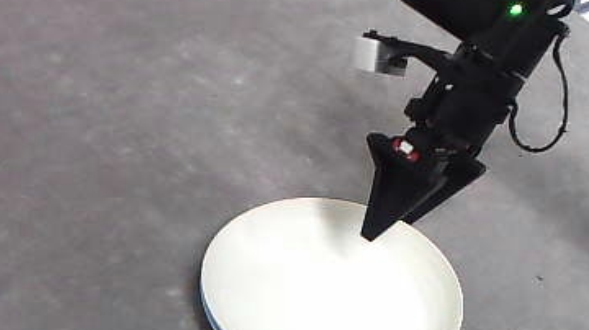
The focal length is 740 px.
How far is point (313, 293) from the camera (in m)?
0.588
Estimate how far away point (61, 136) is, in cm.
66.1
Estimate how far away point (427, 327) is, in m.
0.588
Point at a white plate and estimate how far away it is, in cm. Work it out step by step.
Position in the image: (346, 316)
Edges: (203, 298), (462, 298)
Apparent size = 462 − 203 = 259 px
Actual size ≈ 20.4 cm
Depth = focal length × actual size / apparent size = 740 × 20.4 / 259 = 58.3 cm
